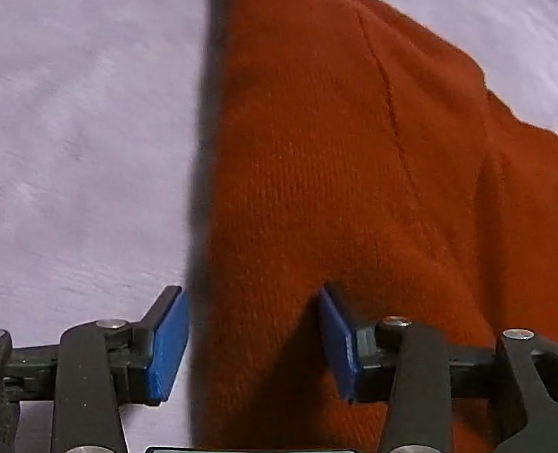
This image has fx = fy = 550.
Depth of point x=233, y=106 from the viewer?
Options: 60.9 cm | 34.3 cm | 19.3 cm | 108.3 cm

19.3 cm

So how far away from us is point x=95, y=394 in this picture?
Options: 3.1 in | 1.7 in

3.1 in

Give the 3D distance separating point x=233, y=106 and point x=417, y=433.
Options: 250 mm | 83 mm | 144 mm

144 mm

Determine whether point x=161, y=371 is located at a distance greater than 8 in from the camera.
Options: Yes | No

No

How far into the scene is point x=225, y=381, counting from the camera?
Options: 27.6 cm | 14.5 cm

14.5 cm

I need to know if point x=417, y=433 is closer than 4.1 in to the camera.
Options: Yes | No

Yes

